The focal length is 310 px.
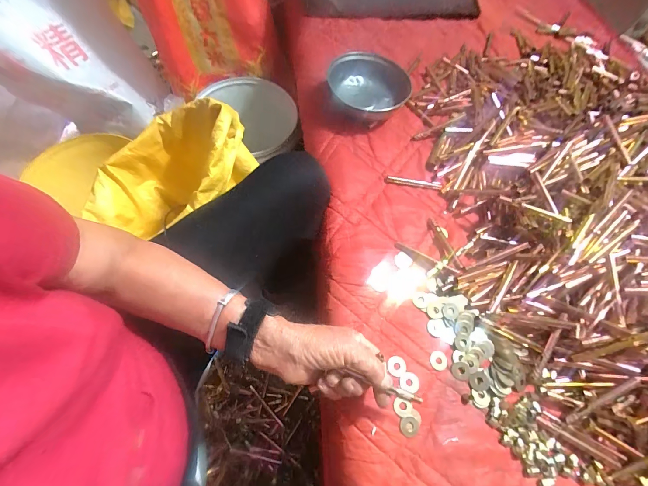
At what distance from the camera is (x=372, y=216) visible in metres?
0.467

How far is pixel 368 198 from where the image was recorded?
0.482 m

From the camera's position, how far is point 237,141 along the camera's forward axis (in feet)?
1.883

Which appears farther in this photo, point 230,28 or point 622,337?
point 230,28

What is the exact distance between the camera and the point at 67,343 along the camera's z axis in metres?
0.215

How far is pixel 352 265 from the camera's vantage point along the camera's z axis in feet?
1.390

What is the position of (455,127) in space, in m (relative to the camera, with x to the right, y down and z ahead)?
(0.222, -0.195, 0.526)

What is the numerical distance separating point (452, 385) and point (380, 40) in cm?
70.7

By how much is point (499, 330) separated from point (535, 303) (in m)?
0.059

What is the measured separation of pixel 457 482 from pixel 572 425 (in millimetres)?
154

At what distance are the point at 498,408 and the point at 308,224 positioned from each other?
328 mm

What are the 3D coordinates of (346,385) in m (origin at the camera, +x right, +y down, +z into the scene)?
(0.022, 0.143, 0.311)

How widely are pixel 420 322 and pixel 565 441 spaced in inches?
7.86

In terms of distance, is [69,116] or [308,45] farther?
[69,116]

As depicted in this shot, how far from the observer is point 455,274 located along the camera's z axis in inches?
16.45

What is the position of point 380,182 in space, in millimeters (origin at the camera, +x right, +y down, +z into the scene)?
(91, -98, 501)

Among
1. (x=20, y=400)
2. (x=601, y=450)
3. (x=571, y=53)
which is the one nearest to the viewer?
(x=20, y=400)

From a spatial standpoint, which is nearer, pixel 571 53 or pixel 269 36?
pixel 571 53

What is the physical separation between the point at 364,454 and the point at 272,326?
17.5 cm

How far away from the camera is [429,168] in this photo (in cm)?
50.7

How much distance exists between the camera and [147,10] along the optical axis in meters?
0.746

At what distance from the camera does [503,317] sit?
401 mm

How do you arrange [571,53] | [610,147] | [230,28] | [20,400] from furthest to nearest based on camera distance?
[230,28], [571,53], [610,147], [20,400]
